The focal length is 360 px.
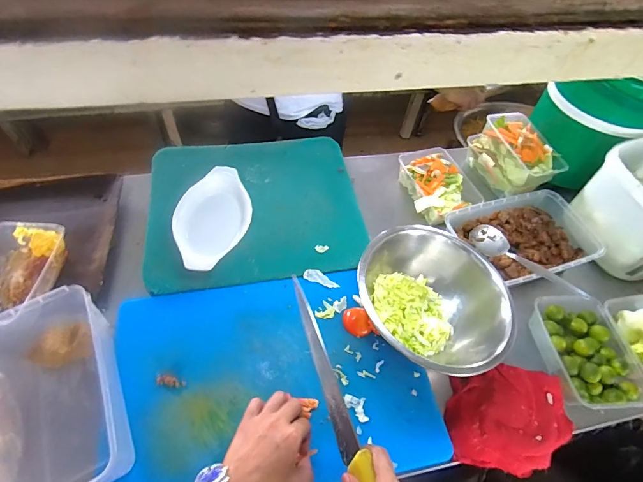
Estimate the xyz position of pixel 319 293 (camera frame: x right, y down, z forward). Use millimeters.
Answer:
(-3, 87, 591)

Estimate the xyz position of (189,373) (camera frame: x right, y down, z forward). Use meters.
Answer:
(-0.187, 0.188, 0.508)

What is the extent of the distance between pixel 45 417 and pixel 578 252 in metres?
0.88

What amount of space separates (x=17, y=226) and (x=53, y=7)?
0.61 m

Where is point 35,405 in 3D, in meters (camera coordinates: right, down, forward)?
(-0.375, 0.216, 0.471)

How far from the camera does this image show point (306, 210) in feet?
2.24

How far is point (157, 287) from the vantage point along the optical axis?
56.5cm

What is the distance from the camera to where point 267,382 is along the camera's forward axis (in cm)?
50.8

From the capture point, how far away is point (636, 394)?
510 millimetres

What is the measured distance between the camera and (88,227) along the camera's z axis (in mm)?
648

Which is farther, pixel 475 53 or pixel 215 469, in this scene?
pixel 215 469

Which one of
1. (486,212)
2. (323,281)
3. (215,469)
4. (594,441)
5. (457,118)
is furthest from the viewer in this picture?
(457,118)

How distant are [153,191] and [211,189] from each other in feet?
0.38

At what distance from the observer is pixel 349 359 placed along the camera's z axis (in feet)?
1.76

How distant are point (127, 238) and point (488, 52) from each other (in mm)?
652

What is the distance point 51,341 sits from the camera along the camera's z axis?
51.0 cm

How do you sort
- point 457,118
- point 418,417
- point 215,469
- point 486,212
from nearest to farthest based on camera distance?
point 215,469, point 418,417, point 486,212, point 457,118

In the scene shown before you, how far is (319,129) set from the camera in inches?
36.20

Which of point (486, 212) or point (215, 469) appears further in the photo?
point (486, 212)

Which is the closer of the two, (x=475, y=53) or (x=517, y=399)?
(x=475, y=53)

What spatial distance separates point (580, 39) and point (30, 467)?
0.65m

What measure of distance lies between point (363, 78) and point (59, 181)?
0.77m

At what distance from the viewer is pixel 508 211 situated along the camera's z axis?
0.68 meters
